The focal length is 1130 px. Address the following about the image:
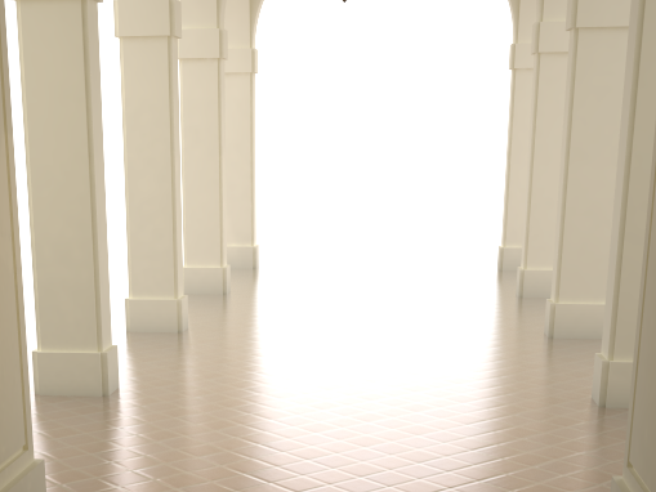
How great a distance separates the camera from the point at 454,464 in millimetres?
8471

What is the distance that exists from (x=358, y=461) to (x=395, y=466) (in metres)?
0.30

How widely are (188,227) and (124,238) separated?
11311mm

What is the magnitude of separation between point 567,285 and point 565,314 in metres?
0.36

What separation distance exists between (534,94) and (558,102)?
38cm

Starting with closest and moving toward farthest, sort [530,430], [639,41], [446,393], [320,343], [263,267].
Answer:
[530,430] < [639,41] < [446,393] < [320,343] < [263,267]

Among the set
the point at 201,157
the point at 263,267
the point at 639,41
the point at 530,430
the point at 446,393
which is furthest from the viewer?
the point at 263,267

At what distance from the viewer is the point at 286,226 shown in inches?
1326

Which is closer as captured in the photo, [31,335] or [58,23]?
[58,23]

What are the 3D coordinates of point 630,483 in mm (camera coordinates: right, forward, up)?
(1731, 6434, -1345)

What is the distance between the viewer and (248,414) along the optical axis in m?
10.0

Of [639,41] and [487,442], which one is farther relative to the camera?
[639,41]

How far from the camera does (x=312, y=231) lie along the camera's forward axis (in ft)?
104

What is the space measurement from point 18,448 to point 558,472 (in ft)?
13.0

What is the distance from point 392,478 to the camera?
8075mm

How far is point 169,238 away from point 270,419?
5.10m

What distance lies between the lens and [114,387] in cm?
1096

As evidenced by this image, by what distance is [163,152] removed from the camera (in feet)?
47.2

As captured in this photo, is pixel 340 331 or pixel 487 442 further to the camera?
pixel 340 331

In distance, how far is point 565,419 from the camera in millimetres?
9963

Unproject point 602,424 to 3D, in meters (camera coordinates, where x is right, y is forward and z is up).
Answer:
(2.36, 9.79, -1.53)

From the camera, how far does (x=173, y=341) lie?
1384cm

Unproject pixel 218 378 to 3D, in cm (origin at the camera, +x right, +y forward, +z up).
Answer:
(-113, 1166, -135)
